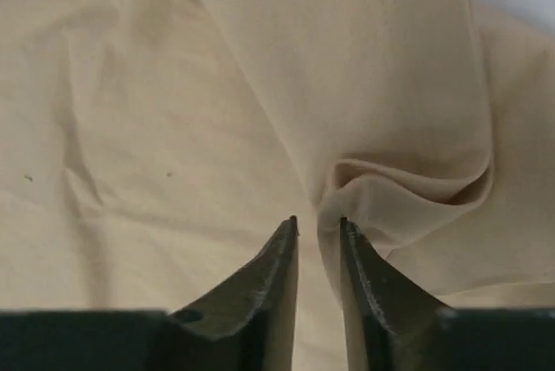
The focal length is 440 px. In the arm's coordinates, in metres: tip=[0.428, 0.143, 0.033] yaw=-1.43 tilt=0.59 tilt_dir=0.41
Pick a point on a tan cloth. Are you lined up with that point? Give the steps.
Tan cloth: at (187, 63)
Going straight down, the gripper lands at: (318, 230)
Error right in the image ≈ -0.050 m
Error up in the image ≈ 0.055 m
Image right, in the arm's axes = (cos(yaw), sin(yaw)) = (cos(-1.43), sin(-1.43)) = (0.140, -0.990)
Image up, in the arm's axes = (-sin(yaw), cos(yaw)) = (0.990, 0.140)
Move = error right × image right + error up × image up = -0.050 × (0.140, -0.990) + 0.055 × (0.990, 0.140) = (0.047, 0.057) m
Target = tip + move = (0.428, 0.143) + (0.047, 0.057) = (0.475, 0.200) m
Distance to move = √(0.047² + 0.057²) = 0.074 m
Lined up (within 0.02 m)? 0.074 ≥ 0.02, so no
